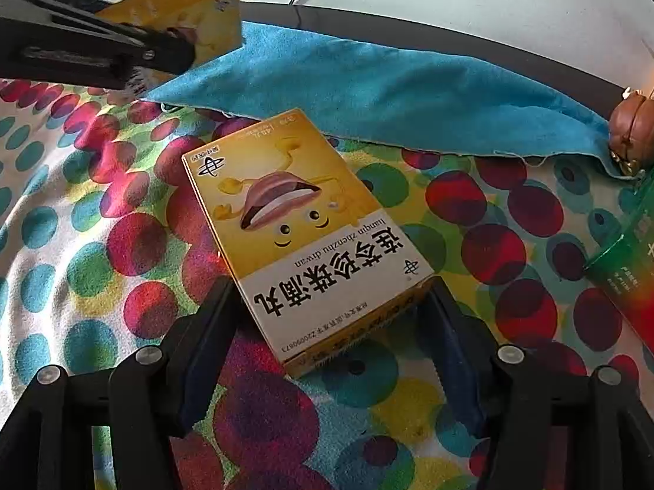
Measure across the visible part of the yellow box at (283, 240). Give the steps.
Physical size ≈ 4.9 cm
Opposite edges: (231, 272), (367, 190)
Size in pixels = √((367 − 231)² + (272 − 190)²) = 159 px
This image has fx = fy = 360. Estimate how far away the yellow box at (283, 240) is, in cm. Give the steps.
Depth = focal length × physical size / size in pixels = 360 × 4.9 / 159 = 11.1 cm
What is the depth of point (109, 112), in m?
0.189
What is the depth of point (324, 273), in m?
0.100
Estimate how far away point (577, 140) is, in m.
0.160
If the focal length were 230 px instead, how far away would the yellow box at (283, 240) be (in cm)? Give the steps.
Depth = focal length × physical size / size in pixels = 230 × 4.9 / 159 = 7.1 cm
